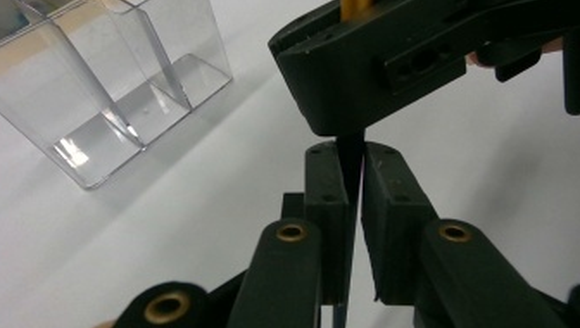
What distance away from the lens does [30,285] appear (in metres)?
0.212

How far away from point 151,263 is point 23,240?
8.2 centimetres

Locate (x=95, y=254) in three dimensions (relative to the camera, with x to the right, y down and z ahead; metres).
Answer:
(-0.107, 0.050, 0.217)

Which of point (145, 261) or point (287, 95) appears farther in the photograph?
point (287, 95)

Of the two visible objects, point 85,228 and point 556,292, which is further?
point 85,228

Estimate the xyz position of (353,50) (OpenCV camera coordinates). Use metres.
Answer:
(0.013, -0.024, 0.077)

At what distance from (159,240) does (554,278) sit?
0.206 m

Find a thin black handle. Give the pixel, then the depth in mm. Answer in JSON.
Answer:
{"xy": [347, 156], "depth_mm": 88}

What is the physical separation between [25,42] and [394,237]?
0.609 feet

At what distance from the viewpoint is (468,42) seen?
3.14 inches

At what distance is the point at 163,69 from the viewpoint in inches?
9.19

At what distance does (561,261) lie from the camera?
0.178 m

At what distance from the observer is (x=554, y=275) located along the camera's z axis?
174 mm

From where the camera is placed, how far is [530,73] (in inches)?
9.92

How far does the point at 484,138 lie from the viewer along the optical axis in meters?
0.226

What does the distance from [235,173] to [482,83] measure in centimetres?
18.1

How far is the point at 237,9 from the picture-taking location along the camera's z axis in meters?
0.343

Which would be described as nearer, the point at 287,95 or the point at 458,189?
the point at 458,189
